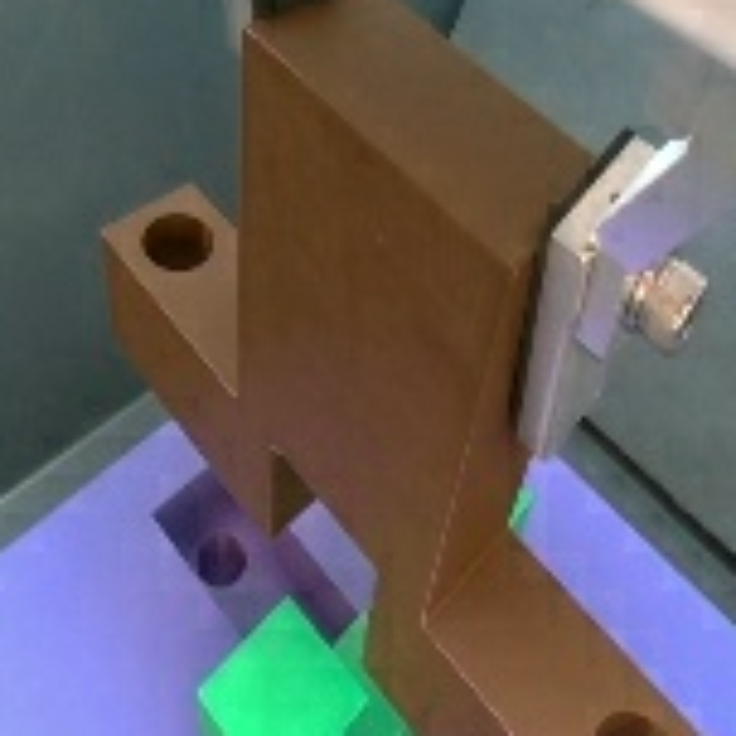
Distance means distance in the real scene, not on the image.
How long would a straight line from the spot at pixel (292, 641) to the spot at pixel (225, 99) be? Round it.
roughly 0.23 m

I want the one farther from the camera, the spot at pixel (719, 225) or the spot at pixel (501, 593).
The spot at pixel (719, 225), I'd say.

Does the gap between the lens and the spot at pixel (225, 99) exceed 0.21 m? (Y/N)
Y

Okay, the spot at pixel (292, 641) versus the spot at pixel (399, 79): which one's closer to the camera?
the spot at pixel (399, 79)

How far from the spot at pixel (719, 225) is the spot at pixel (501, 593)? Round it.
It's about 0.26 m.

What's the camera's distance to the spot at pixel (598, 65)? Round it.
It's about 0.39 m away.

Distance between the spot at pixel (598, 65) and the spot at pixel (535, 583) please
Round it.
I get 0.29 m.

